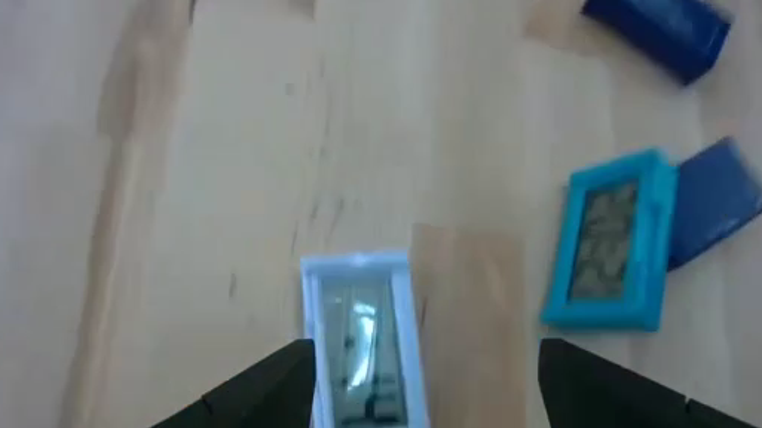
How wide is the small clock near (606,292), for grasping purposes? Answer: 1.4 inches.
Depth of the small clock near (606,292) from the viewer? Answer: 6.1 inches.
